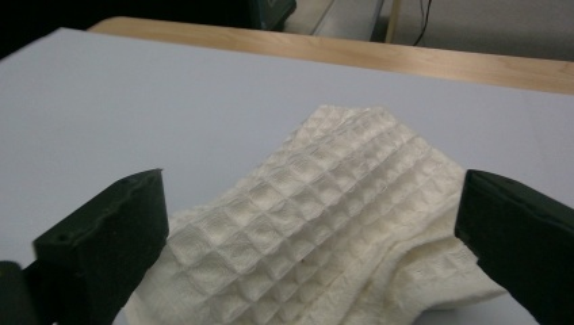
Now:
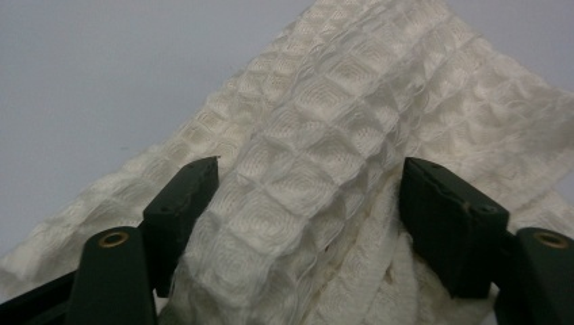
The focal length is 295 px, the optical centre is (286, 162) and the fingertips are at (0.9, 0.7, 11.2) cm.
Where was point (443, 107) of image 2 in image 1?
[401, 179]
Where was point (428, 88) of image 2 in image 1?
[383, 166]
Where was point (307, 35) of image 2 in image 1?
[305, 139]
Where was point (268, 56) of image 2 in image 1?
[279, 153]
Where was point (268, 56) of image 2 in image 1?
[279, 153]
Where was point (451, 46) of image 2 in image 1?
[400, 142]
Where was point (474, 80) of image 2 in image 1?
[420, 162]
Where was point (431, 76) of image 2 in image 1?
[383, 160]
